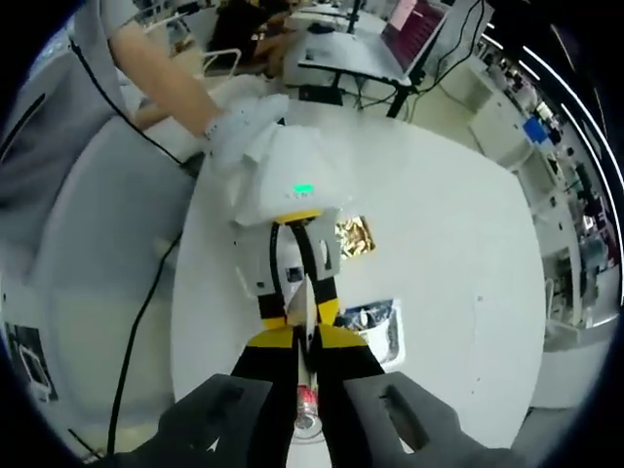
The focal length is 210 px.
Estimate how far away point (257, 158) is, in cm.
9.8
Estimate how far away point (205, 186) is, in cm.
33.4
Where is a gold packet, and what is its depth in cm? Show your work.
Position in the image: (352, 231)
Edge pixels: (347, 219), (359, 254)
Size in pixels = sqrt((359 - 347)**2 + (254 - 219)**2) = 37 px
Real size ~ 6.2 cm
Distance from the camera = focal length * real size / size in pixels = 210 * 6.2 / 37 = 35.2 cm
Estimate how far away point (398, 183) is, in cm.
39.0
